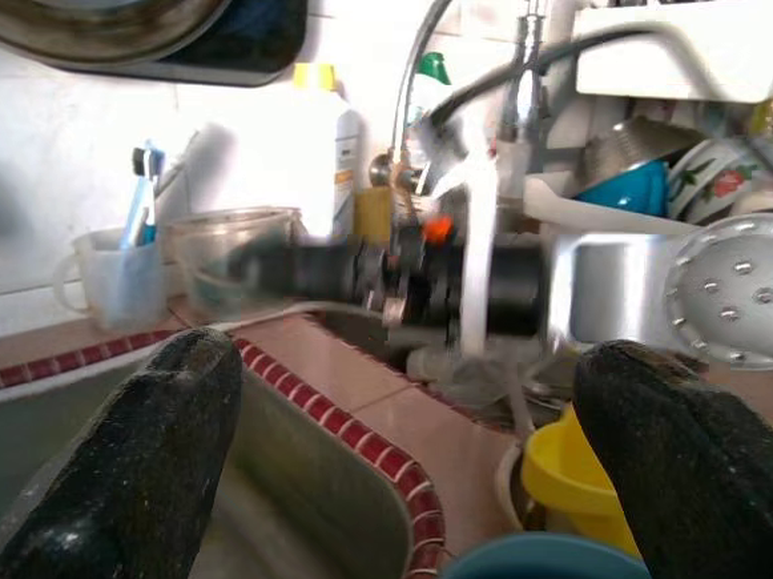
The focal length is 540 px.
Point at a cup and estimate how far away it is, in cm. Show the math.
Pixel: (121, 280)
Edges: (53, 285), (163, 277)
Size in the image = sqrt((163 - 53)^2 + (285 - 277)^2) = 110 px
Actual size ≈ 9.9 cm
Depth = focal length * actual size / size in the image = 540 * 9.9 / 110 = 48.6 cm
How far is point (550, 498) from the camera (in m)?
0.227
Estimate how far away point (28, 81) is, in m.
0.408
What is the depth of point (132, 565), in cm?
6.1
